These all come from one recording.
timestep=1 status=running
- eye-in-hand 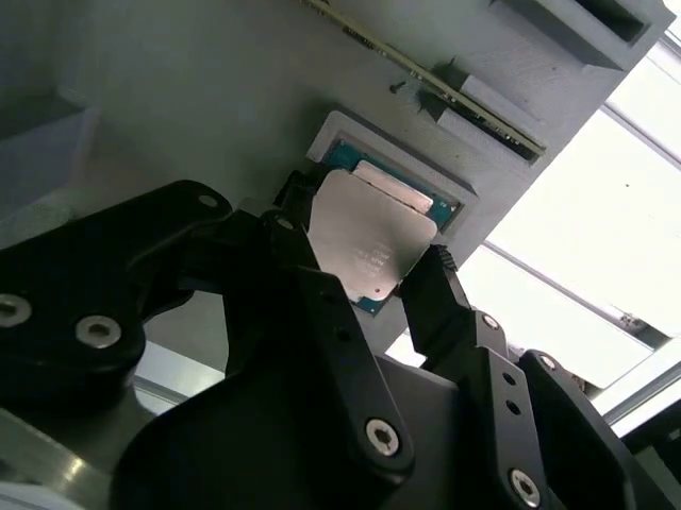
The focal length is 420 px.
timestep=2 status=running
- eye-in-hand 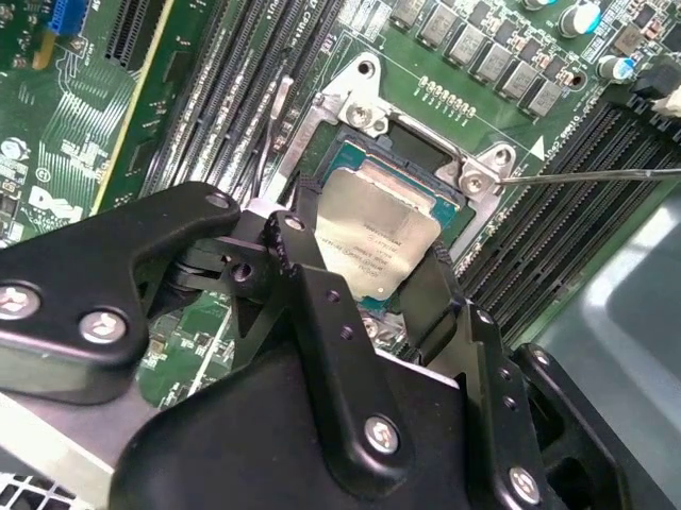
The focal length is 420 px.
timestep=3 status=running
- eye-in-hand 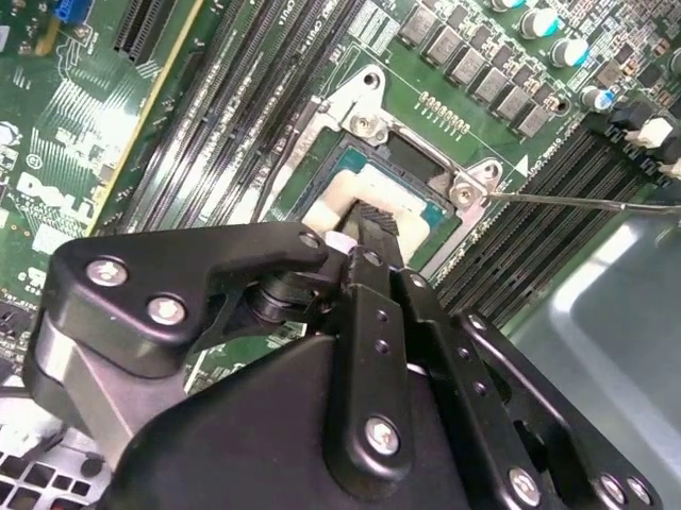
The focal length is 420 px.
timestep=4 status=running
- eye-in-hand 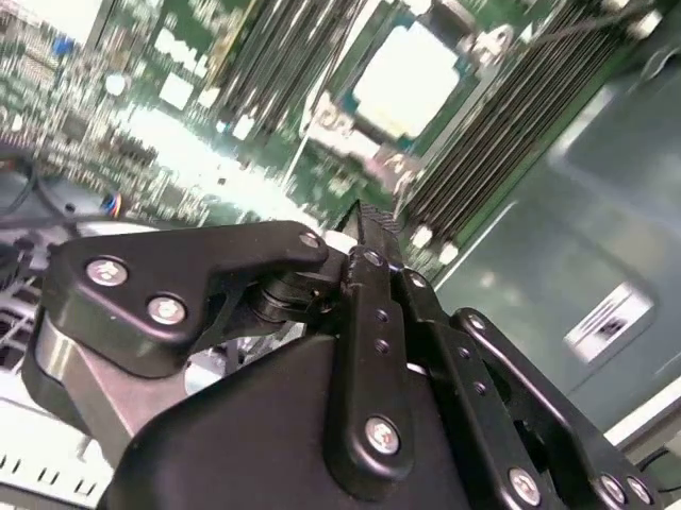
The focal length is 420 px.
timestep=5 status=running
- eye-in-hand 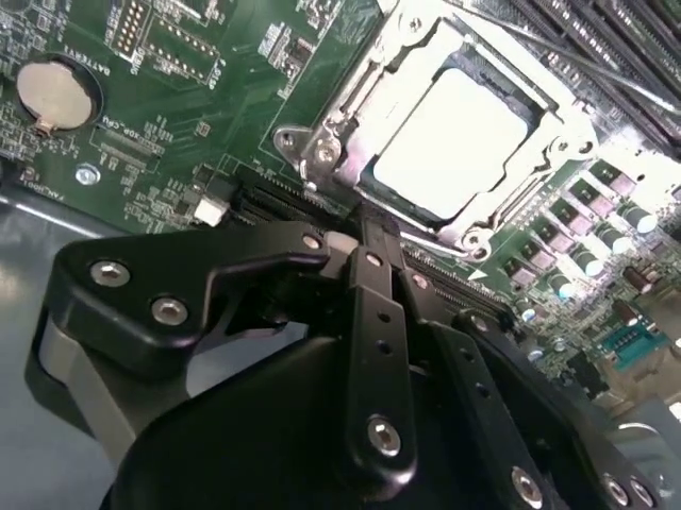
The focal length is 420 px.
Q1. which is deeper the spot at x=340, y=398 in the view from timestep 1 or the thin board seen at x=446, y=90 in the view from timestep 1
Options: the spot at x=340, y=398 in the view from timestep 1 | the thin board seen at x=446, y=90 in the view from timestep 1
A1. the thin board seen at x=446, y=90 in the view from timestep 1

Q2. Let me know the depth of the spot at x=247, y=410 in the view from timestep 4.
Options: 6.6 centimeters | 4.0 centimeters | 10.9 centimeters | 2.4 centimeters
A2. 6.6 centimeters

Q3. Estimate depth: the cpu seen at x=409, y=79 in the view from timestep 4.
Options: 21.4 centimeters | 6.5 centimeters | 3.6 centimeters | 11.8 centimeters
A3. 21.4 centimeters

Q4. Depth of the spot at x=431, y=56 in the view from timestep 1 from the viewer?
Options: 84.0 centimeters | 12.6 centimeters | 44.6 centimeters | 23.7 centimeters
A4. 12.6 centimeters

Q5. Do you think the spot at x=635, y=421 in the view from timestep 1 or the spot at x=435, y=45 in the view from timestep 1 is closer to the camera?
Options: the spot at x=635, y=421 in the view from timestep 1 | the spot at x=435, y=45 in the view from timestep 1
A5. the spot at x=435, y=45 in the view from timestep 1

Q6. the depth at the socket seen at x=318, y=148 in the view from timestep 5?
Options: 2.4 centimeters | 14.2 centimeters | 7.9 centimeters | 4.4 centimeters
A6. 14.2 centimeters

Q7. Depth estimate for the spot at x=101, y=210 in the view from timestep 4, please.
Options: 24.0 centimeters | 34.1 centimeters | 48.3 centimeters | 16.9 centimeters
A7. 24.0 centimeters

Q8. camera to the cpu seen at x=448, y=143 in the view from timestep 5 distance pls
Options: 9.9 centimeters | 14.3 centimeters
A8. 14.3 centimeters

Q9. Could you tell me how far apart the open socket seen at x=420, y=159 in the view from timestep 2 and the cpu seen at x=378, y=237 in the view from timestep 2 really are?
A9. 3.1 centimeters

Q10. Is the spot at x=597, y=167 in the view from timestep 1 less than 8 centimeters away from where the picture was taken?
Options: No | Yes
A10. No

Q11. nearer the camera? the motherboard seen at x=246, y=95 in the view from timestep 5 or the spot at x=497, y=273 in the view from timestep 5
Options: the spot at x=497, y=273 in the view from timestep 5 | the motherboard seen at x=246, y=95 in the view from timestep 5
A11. the motherboard seen at x=246, y=95 in the view from timestep 5

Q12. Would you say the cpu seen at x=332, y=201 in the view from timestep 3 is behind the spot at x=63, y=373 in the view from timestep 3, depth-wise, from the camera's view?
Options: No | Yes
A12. Yes

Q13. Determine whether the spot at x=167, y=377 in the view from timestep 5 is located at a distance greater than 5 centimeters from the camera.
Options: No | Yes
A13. Yes

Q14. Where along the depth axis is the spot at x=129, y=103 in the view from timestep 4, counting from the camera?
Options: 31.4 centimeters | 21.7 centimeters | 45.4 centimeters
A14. 21.7 centimeters

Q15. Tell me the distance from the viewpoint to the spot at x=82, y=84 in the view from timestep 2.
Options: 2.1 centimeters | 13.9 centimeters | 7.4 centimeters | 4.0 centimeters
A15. 13.9 centimeters

